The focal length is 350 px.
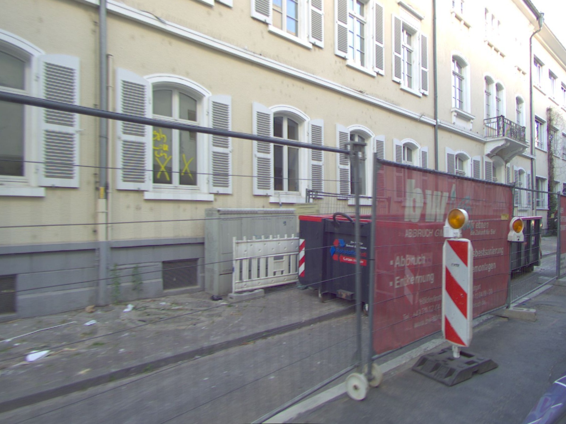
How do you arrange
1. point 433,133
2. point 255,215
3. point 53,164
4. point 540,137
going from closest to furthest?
1. point 53,164
2. point 255,215
3. point 433,133
4. point 540,137

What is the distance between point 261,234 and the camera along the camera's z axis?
23.4 ft

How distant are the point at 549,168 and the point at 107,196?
2818cm

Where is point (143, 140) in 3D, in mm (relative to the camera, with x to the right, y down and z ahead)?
(-2506, -1239, 6283)

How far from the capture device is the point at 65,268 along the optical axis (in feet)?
18.0

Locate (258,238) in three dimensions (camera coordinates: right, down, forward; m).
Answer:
(-0.48, 0.49, 6.72)

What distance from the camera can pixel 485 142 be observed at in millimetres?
16415

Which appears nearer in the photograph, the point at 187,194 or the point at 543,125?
the point at 187,194

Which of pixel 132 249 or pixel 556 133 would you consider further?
pixel 556 133

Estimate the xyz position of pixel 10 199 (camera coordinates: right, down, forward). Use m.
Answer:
(-3.96, -0.18, 5.11)

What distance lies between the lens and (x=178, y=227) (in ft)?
22.1

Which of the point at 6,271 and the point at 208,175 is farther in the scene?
the point at 208,175

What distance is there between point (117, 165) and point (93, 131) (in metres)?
0.63

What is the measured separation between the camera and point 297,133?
9301 mm

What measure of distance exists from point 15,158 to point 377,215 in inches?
211

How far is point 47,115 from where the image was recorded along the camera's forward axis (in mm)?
5357

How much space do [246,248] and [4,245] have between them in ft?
11.9

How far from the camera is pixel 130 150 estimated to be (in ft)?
20.1

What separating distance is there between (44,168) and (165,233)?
7.04 ft

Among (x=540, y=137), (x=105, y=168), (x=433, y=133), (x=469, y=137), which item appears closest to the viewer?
(x=105, y=168)

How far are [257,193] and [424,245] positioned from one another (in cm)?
471

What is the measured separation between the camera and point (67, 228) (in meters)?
5.57

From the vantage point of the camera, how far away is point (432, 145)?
1321cm
